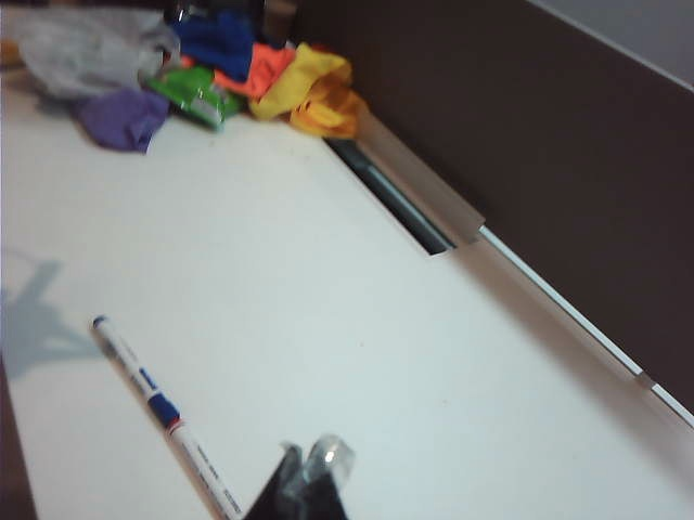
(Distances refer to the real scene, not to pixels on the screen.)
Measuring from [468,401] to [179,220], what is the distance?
0.450m

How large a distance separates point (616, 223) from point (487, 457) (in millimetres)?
355

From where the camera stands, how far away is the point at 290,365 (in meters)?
0.557

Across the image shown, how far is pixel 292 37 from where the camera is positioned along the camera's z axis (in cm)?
116.2

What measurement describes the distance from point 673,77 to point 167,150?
71.2 centimetres

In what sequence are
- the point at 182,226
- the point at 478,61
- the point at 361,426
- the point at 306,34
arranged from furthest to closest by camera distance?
the point at 306,34
the point at 478,61
the point at 182,226
the point at 361,426

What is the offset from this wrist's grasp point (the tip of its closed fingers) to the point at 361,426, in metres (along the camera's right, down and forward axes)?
(0.018, 0.141, 0.429)

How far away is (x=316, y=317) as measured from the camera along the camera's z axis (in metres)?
0.621

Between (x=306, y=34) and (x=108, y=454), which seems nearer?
(x=108, y=454)

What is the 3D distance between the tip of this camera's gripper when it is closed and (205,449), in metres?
0.414

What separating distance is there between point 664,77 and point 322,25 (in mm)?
709

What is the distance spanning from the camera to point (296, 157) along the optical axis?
89.0cm

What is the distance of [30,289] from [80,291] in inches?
1.91

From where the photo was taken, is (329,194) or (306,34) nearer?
(329,194)

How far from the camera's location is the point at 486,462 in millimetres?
533

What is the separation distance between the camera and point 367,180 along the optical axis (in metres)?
0.898

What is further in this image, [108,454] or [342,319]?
[342,319]

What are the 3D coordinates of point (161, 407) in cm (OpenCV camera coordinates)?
(-18.1, 14.1, 46.6)

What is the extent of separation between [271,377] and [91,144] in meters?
0.488

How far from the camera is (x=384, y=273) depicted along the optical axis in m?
0.719

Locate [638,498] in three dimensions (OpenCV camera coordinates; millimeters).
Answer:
(316, 267, 548)

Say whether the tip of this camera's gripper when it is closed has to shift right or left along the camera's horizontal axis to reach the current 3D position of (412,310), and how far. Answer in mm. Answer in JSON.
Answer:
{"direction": "right", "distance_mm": 90}

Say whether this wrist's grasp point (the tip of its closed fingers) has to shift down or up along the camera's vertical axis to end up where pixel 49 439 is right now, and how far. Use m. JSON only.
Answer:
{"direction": "down", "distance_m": 0.121}

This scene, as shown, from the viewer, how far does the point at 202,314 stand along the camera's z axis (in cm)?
57.6

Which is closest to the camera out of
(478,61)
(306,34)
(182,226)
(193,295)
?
(193,295)

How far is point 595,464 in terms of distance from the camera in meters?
0.569

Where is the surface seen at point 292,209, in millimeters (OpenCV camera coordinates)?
(-96, -77, 774)
